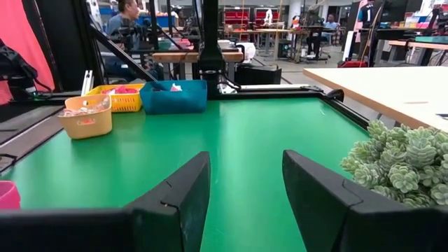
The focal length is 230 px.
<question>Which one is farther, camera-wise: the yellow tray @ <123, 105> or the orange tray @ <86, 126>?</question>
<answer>yellow tray</answer>
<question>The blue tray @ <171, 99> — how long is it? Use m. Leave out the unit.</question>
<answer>0.186</answer>
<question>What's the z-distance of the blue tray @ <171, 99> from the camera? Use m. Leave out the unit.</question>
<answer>0.652</answer>
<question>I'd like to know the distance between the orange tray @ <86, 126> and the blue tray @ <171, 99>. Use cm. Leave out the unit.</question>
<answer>22.8</answer>
